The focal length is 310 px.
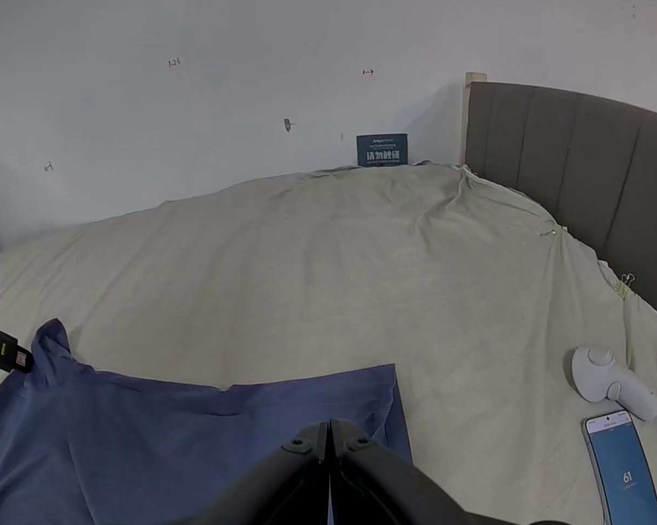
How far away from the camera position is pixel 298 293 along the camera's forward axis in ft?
1.45

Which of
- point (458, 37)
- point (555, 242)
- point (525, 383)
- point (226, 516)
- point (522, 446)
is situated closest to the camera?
point (226, 516)

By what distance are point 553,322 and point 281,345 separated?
0.35m

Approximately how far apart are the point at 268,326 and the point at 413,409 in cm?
20.9

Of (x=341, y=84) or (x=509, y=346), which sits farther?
(x=341, y=84)

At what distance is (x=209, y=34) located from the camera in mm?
763

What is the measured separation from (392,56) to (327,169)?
448mm

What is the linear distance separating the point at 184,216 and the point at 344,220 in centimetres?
45.4

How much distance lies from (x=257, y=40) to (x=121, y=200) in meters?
0.75

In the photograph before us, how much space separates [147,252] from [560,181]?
0.90 m

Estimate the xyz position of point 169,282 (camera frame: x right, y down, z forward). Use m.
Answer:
(-0.282, 0.031, 0.501)

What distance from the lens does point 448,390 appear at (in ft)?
0.93

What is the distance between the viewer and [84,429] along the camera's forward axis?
0.25 metres

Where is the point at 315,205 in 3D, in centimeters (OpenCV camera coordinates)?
(-3.1, -13.4, 71.8)

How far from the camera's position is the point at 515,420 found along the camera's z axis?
0.787 feet

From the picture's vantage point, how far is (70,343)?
381mm

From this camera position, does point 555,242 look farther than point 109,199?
No

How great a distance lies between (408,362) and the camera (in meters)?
0.32

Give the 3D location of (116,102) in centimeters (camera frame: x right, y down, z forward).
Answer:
(-72.8, -56.9, 81.6)

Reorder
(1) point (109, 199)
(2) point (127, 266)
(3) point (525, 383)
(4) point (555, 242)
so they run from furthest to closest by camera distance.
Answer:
(1) point (109, 199)
(2) point (127, 266)
(4) point (555, 242)
(3) point (525, 383)

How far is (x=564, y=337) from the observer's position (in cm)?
30.7

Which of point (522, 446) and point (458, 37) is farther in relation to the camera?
point (458, 37)

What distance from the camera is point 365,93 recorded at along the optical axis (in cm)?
91.8
